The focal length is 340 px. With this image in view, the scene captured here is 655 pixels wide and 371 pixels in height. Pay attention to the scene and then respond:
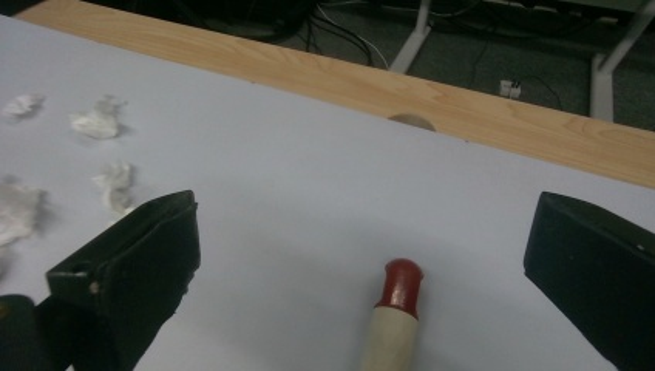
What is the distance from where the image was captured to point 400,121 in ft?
1.037

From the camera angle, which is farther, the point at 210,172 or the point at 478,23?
the point at 478,23

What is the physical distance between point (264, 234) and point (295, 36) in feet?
5.184

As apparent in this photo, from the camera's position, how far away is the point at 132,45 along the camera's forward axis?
0.403 metres

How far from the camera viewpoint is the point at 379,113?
0.323 metres

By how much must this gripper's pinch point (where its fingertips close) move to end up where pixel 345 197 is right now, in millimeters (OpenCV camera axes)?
(4, -1, 126)

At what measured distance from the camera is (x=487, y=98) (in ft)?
1.104

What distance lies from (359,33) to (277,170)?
1.557 meters

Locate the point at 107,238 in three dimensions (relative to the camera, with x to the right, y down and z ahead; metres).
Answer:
(-0.041, 0.010, 0.063)

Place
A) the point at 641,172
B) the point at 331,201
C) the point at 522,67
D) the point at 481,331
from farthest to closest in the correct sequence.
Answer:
the point at 522,67 > the point at 641,172 > the point at 331,201 > the point at 481,331

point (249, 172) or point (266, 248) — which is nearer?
point (266, 248)

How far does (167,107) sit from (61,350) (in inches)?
11.17

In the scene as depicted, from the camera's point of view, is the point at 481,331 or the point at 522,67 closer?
the point at 481,331

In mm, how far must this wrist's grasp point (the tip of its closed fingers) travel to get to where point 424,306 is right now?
111

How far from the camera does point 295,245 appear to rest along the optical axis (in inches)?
8.50

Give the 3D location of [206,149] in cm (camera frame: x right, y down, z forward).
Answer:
(-9.6, -3.0, 26.8)

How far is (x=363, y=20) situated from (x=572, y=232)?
5.969 ft

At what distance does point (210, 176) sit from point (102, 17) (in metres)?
0.363

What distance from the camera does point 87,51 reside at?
0.357 meters

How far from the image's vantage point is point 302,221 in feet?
0.743

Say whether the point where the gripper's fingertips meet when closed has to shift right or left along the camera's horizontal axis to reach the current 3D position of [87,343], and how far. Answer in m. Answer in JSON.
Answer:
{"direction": "left", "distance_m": 0.049}

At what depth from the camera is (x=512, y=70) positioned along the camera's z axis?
1.405 m

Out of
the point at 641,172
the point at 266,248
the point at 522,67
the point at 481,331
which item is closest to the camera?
the point at 481,331

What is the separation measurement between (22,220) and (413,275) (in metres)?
0.255

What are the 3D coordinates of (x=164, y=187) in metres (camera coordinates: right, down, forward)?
(-0.118, 0.001, 0.244)

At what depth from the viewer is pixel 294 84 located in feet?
1.157

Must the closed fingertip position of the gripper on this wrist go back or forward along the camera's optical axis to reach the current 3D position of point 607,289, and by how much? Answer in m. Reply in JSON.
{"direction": "back", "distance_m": 0.045}
